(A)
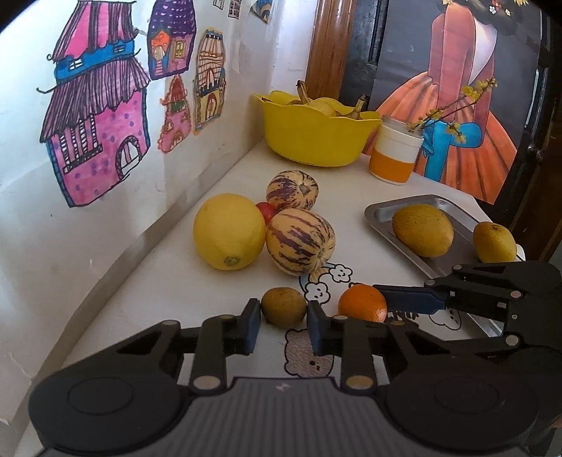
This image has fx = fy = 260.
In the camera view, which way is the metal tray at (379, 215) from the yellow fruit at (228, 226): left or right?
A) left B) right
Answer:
B) right
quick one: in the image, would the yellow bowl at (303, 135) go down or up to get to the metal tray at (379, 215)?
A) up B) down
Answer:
B) down
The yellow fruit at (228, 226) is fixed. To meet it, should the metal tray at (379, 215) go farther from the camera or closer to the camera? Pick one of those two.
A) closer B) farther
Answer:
A) closer
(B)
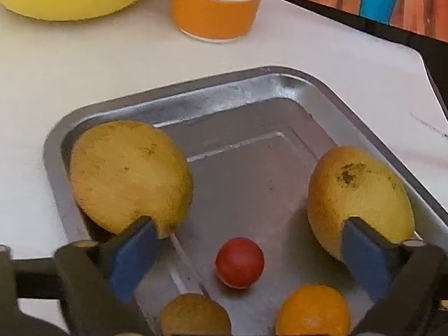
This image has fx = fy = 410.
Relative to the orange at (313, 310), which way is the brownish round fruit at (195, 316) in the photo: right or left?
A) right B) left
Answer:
B) left
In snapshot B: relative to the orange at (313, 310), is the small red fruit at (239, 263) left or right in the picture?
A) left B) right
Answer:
A) left
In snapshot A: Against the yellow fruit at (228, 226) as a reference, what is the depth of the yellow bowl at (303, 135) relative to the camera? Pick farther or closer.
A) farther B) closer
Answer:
A) farther
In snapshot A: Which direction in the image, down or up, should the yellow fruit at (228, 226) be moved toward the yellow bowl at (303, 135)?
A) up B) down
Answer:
A) up
